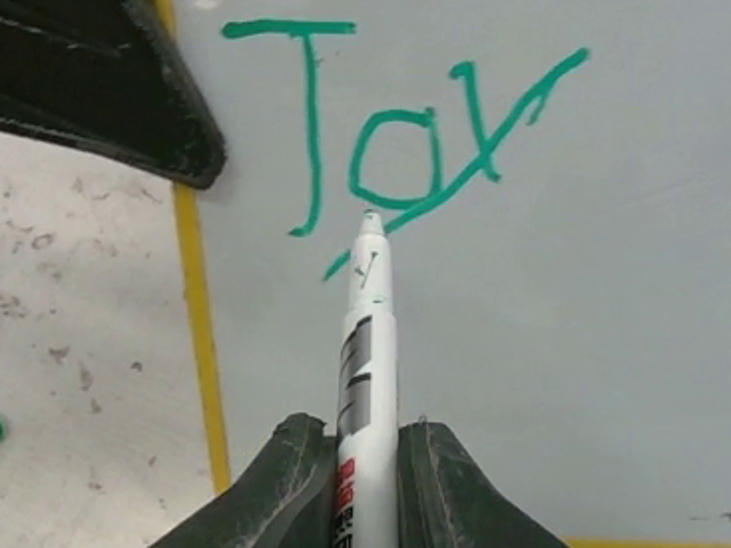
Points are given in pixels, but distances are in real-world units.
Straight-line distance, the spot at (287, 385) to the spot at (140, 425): 103 mm.
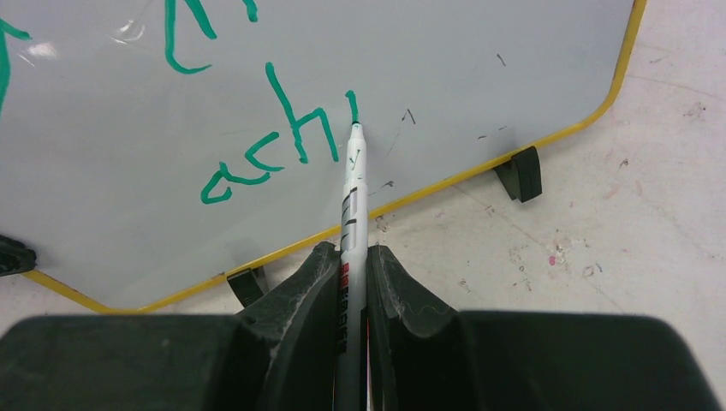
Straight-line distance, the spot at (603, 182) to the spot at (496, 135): 90 mm.
